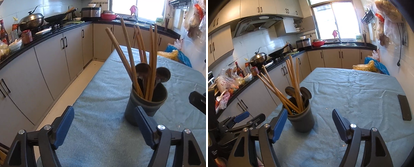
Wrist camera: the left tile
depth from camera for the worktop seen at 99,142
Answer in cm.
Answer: approx. 19.2 cm
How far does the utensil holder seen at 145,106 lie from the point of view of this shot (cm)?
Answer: approx. 17.0 cm
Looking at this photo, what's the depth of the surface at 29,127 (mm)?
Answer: approx. 694 mm
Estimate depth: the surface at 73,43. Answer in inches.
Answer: approx. 44.5 in
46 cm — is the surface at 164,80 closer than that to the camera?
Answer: yes
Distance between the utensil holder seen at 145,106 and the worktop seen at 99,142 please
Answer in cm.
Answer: approx. 12.7 cm
